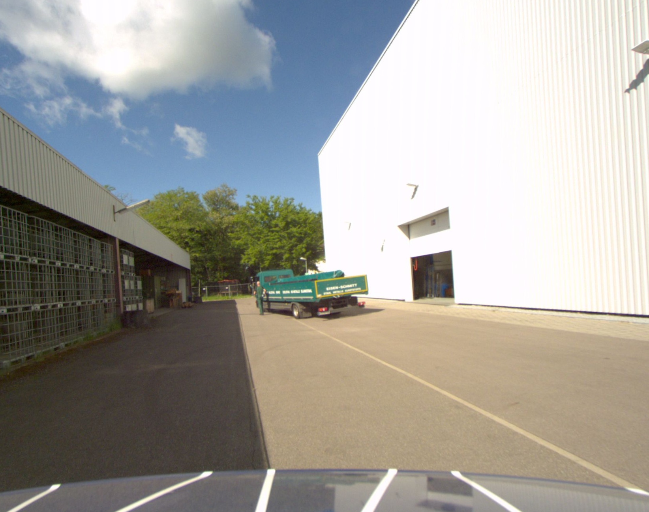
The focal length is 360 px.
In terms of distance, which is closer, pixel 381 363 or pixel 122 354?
pixel 381 363

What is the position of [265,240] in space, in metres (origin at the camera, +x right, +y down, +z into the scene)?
(-8.98, -2.21, 51.47)

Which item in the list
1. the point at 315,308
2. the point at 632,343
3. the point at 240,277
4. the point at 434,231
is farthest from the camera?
the point at 240,277

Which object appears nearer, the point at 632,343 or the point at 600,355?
the point at 600,355

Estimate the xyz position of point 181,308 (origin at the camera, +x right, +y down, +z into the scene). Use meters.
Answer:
(-11.87, 4.23, 27.82)

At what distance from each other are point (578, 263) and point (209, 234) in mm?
66664

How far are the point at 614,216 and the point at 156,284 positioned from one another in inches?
1129

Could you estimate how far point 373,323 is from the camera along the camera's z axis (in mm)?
13697

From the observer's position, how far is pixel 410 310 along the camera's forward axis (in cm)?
1689

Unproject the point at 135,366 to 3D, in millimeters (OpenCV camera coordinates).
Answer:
(-4299, 2483, 7405)

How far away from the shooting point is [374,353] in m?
8.43

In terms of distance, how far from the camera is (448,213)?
59.8 feet

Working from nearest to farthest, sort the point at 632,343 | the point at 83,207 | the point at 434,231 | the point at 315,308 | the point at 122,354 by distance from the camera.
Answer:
the point at 632,343, the point at 122,354, the point at 83,207, the point at 315,308, the point at 434,231

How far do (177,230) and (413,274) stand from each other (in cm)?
3533

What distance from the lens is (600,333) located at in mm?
8982

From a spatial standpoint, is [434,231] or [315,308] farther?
[434,231]

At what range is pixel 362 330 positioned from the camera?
1222 centimetres

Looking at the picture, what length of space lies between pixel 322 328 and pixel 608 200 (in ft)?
29.0

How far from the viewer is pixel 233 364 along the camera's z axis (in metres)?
7.45

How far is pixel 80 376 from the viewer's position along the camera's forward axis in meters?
6.51

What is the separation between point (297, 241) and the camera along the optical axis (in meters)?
54.9

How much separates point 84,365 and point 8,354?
207 cm

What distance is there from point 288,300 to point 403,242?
8.06m
